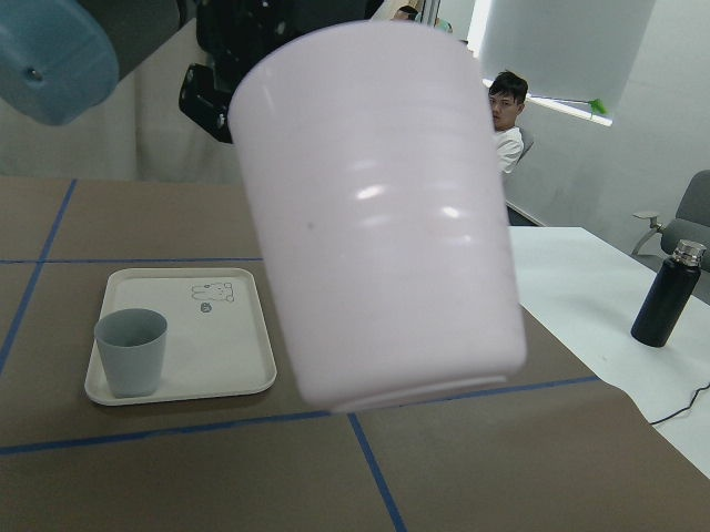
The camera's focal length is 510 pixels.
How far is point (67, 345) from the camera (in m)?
0.662
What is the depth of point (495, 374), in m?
0.157
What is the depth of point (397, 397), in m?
0.157
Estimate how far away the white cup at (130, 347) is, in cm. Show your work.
True span ≈ 10.1 cm
Edges: (130, 308), (130, 396)
Span in pixels = 396 − 308 = 88 px
Distance = focal length × true span ÷ span in pixels = 510 × 10.1 ÷ 88 = 58.5 cm
